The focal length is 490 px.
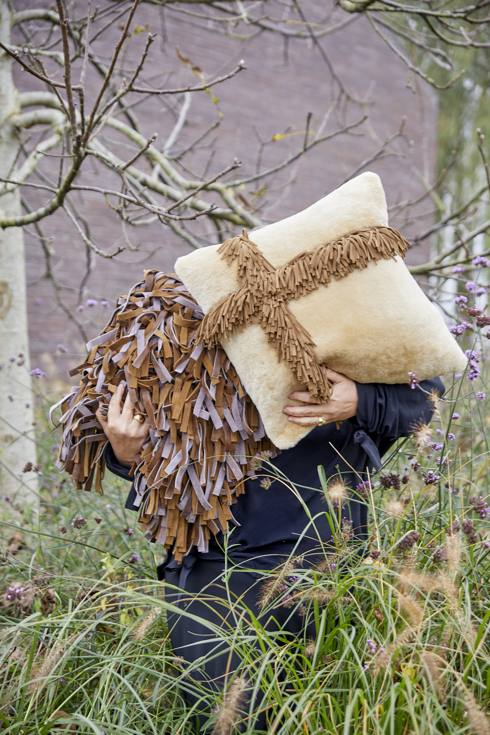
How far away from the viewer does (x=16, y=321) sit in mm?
2475

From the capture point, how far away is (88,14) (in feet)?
5.50

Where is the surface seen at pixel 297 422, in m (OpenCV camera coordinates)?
(0.13, 0.14, 1.19)

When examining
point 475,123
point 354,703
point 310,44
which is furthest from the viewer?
point 475,123

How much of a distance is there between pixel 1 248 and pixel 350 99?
7.20ft

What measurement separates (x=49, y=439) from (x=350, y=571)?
2.25 metres

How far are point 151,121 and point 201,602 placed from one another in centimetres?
641

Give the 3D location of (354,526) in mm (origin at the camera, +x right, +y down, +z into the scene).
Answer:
(310, 450, 1379)

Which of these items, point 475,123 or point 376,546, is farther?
point 475,123

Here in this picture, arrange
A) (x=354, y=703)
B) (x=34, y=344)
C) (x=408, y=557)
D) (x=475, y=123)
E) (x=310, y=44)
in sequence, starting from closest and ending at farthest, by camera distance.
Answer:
(x=354, y=703), (x=408, y=557), (x=34, y=344), (x=310, y=44), (x=475, y=123)

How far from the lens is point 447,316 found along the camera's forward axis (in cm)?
221

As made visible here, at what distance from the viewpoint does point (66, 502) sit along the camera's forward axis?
239 cm

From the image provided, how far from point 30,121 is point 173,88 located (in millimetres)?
4606

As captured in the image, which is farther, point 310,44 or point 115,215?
point 310,44

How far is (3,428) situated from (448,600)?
216cm

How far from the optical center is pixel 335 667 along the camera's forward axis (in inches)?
40.4

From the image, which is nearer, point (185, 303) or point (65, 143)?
point (185, 303)

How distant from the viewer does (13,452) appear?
241cm

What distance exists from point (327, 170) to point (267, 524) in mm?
7754

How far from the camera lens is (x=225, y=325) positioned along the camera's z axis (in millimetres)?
1154

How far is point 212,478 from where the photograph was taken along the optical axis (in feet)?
4.05

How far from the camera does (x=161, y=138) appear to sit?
6.35 metres

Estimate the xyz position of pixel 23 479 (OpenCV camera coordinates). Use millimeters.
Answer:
(-1094, 552, 2398)
